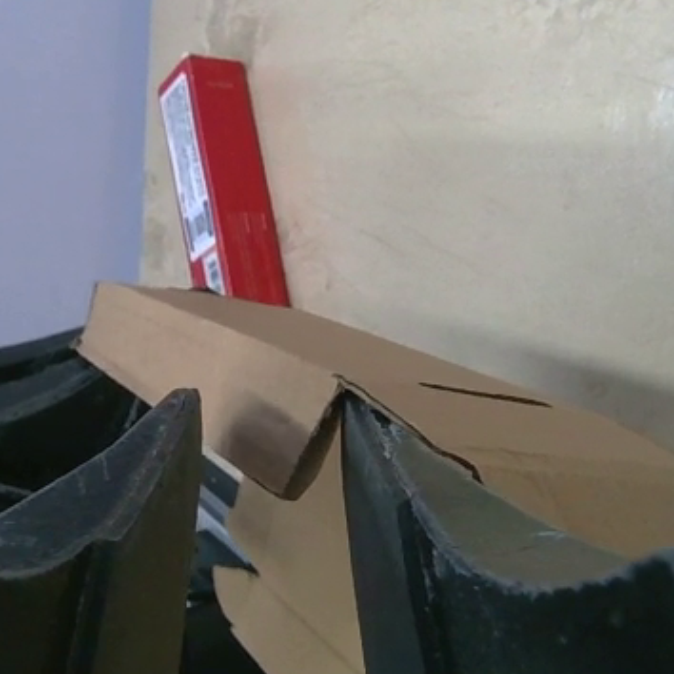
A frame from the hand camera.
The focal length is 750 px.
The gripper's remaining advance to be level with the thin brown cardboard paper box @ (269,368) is 8mm.
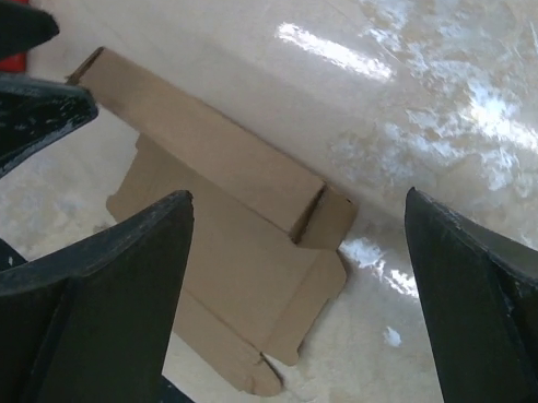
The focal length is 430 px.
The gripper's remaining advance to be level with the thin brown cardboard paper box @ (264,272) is 25mm.
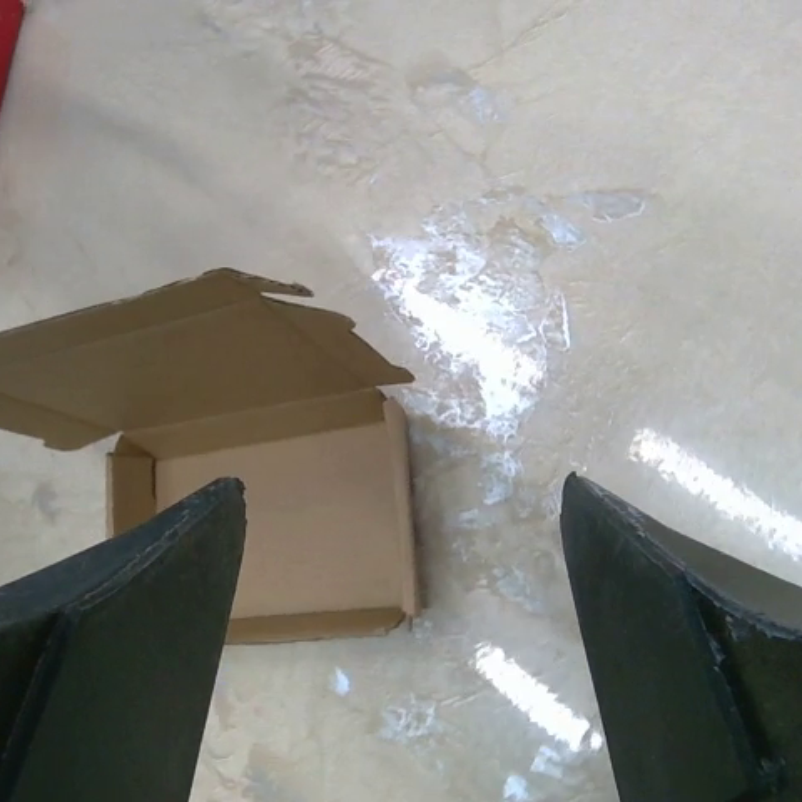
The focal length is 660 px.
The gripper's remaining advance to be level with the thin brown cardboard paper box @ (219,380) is 74mm.
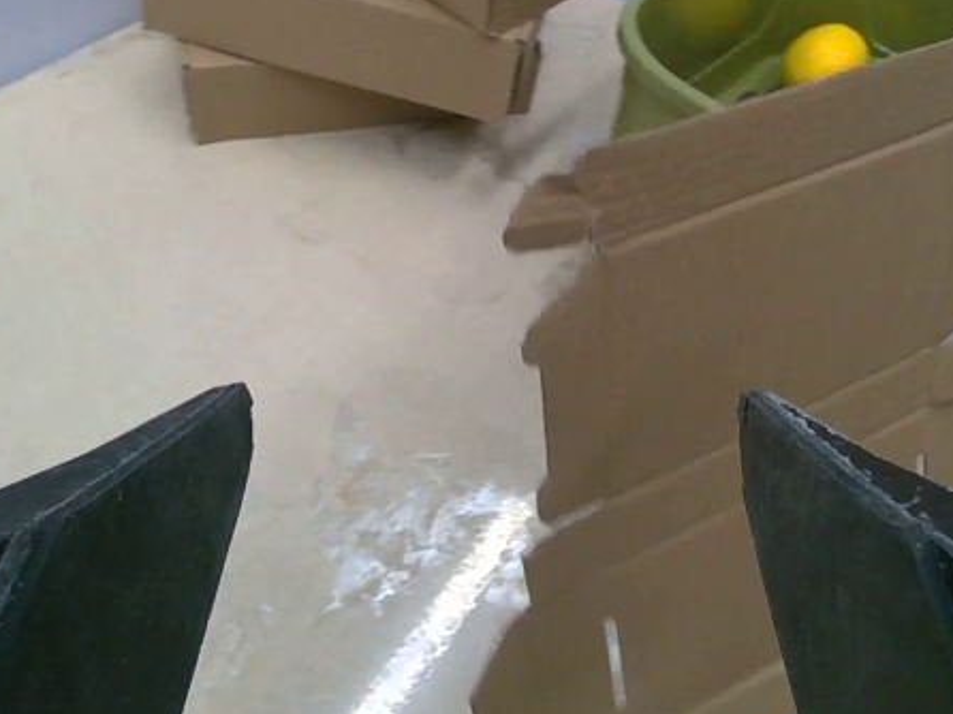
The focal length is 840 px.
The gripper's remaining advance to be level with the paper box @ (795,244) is 61mm.
